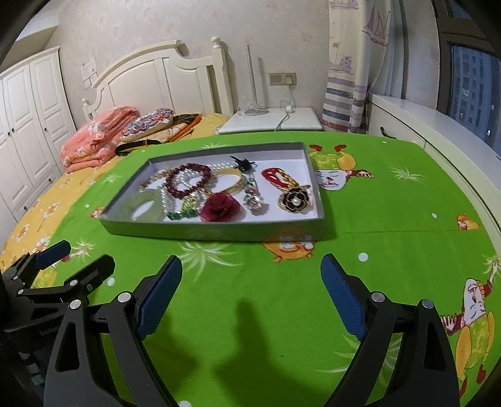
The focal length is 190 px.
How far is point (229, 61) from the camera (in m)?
0.992
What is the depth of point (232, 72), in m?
1.046
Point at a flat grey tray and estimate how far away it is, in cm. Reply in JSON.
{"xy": [219, 232], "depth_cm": 19.0}
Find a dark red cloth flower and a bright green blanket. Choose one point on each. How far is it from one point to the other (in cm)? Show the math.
Dark red cloth flower: pixel (220, 206), depth ≈ 21.3 cm
Bright green blanket: pixel (390, 206), depth ≈ 20.4 cm
Difference across the image ≈ 21.6 cm
Depth difference = 21.3 - 20.4 = 0.9 cm
Straight-line distance = sqrt(difference across the image^2 + depth difference^2) = sqrt(21.6^2 + 0.9^2) = 21.6 cm
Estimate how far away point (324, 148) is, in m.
0.333
